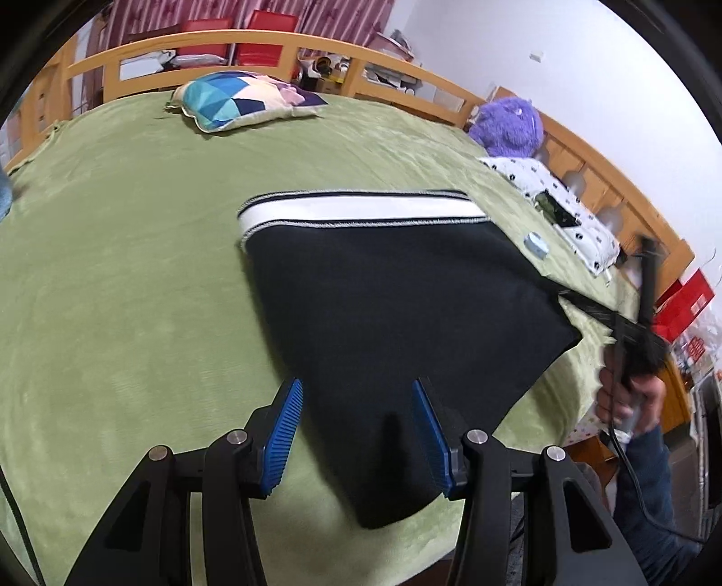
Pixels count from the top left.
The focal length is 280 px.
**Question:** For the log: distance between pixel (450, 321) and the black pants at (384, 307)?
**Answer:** About 58 mm

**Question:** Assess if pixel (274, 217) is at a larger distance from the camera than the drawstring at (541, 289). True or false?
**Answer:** Not in the image

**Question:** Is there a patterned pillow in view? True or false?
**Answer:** True

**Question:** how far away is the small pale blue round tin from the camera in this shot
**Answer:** About 510 mm

